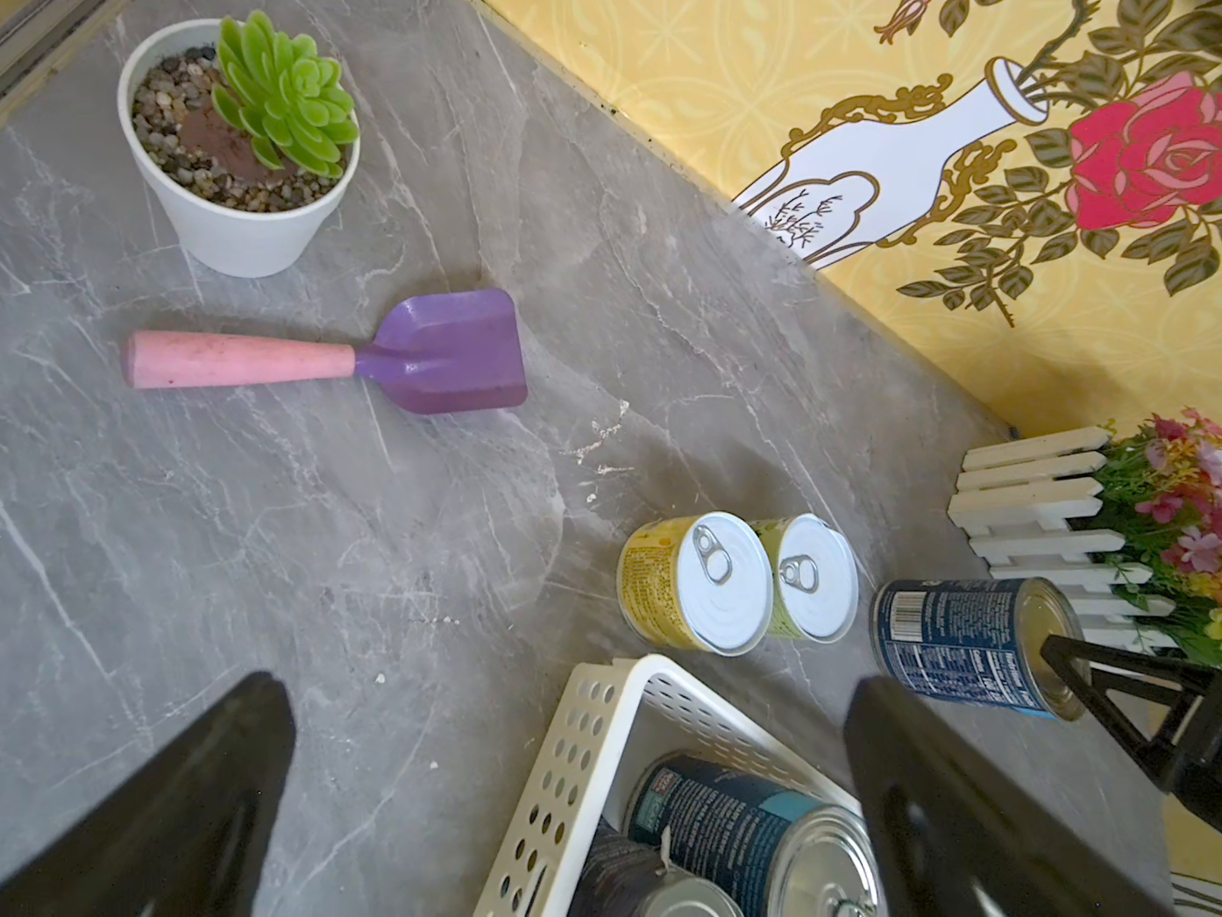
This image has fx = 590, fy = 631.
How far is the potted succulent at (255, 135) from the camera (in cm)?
23.3
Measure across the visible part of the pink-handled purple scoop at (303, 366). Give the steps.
Real size: about 19.8 cm
Edges: (130, 383), (519, 346)
Size in the image = sqrt((519 - 130)^2 + (383 - 346)^2) = 391 px
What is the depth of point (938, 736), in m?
0.077
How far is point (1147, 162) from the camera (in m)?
0.429
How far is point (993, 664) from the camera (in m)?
0.407
